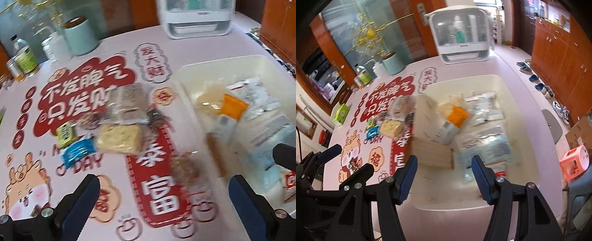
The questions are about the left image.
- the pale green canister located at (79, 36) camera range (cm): 53.2
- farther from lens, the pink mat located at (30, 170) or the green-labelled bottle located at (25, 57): green-labelled bottle
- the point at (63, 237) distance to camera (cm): 6.2
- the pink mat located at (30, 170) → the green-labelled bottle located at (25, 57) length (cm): 45.6
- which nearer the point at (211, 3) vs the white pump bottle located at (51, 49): point at (211, 3)
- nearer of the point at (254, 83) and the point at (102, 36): point at (254, 83)
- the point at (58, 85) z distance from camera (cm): 50.9
